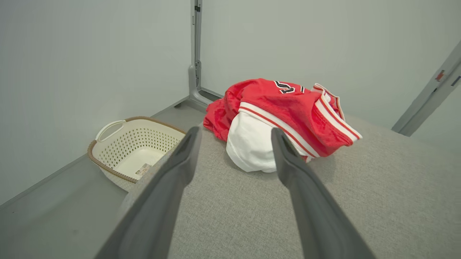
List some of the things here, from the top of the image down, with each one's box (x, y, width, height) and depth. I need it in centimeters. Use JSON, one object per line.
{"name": "red and white jersey", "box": [203, 79, 159, 80], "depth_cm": 23.8}
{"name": "beige plastic laundry basket", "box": [88, 117, 97, 74], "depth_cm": 63.6}

